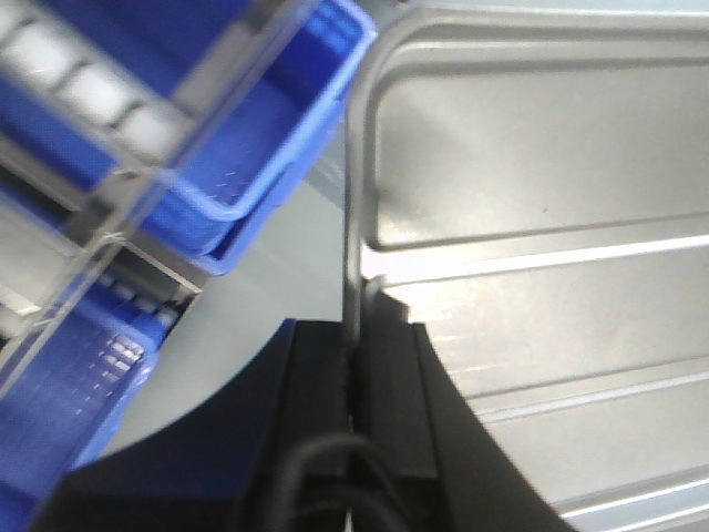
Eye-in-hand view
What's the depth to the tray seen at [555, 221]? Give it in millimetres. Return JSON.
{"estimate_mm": 156}
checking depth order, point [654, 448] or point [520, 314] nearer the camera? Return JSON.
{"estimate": "point [520, 314]"}
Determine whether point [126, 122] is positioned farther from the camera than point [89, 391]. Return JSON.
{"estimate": false}
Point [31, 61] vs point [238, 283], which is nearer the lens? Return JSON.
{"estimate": "point [31, 61]"}
